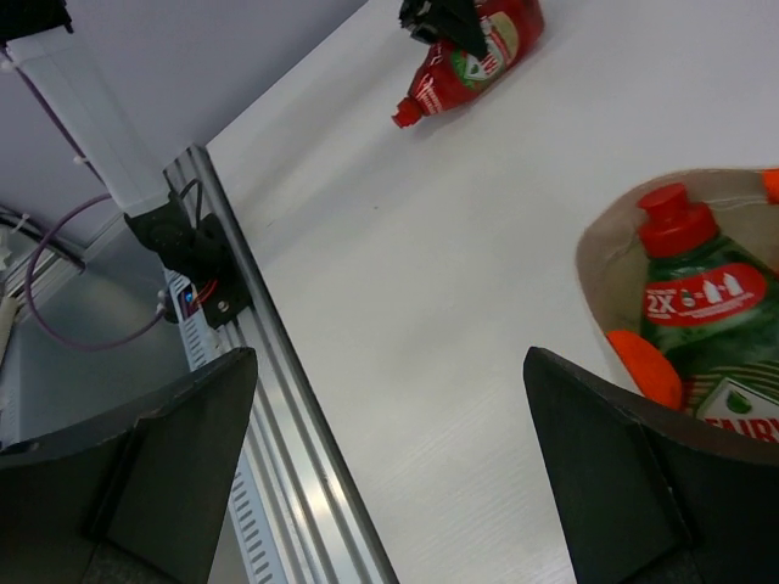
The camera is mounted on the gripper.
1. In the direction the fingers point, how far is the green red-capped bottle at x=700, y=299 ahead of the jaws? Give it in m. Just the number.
0.049
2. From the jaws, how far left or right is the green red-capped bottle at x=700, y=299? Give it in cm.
13.5 to the right
